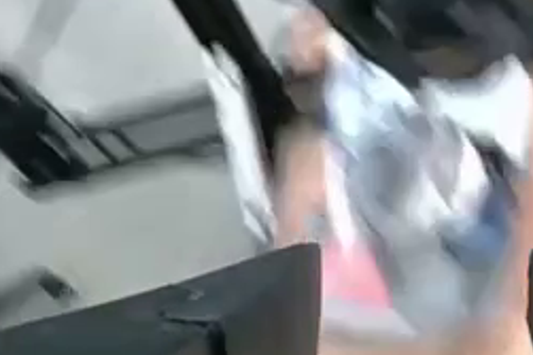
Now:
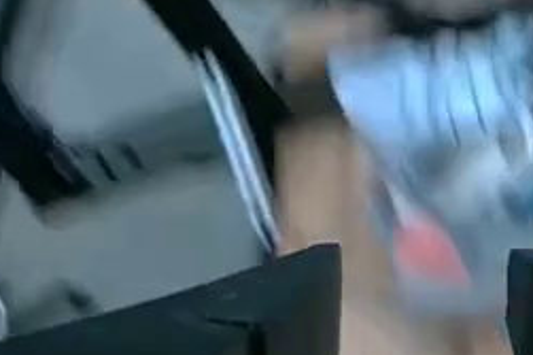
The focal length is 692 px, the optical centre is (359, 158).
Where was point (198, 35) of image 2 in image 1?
[211, 29]
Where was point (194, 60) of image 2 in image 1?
[204, 54]
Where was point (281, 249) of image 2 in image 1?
[276, 242]
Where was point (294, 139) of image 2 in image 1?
[296, 137]
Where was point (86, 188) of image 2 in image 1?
[81, 171]
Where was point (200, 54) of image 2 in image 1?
[210, 48]
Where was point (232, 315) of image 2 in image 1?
on the gripper
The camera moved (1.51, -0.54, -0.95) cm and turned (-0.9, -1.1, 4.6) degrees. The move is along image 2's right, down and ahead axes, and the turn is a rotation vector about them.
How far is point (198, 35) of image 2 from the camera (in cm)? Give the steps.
In image 1: (211, 29)
Lens distortion: small
Without the rotation = (211, 29) rotated by (0.9, 1.1, -4.6) degrees = (214, 30)
Parallax in x = 214 - 198 = 16 px
Pixels from centre = 214 - 359 = -145 px
Depth = (focal length * move right - pixels from centre * move ahead) / parallax = (692 * 1.51 - (-145) * (-0.95)) / 16 = (1044.92 - 137.75) / 16 = 907.17 / 16 = 56.7 cm
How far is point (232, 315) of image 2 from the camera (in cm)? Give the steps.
In image 1: it moves with the camera, so can't triangulate
Depth ≈ 6.8 cm
